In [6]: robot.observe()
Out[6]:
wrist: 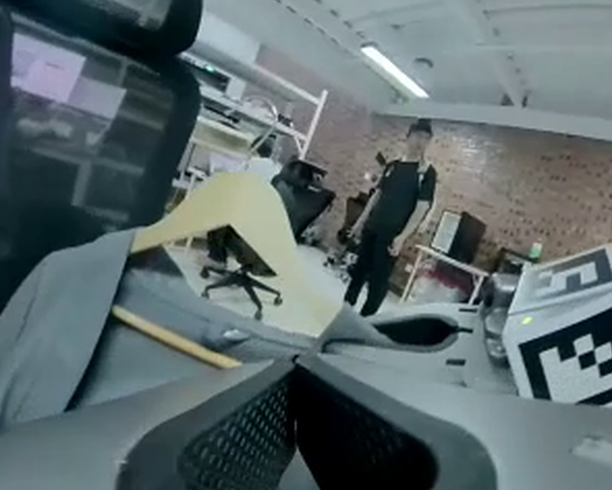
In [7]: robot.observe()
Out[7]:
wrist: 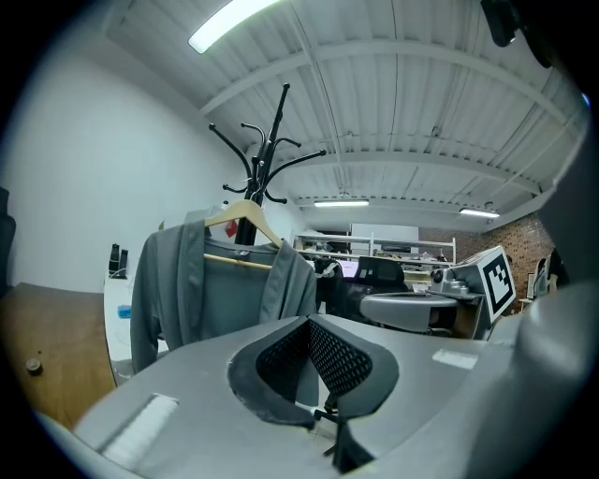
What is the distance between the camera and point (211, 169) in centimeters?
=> 145.4cm
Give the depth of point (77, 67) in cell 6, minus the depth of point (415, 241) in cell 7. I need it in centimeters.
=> -228.3cm
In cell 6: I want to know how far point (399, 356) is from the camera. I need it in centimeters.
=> 19.7cm
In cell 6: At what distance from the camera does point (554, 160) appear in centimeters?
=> 276.6cm
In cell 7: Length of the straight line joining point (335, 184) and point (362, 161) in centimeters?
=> 106.0cm
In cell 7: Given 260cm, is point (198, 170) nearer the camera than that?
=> yep
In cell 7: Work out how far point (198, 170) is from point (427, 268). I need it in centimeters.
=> 443.5cm
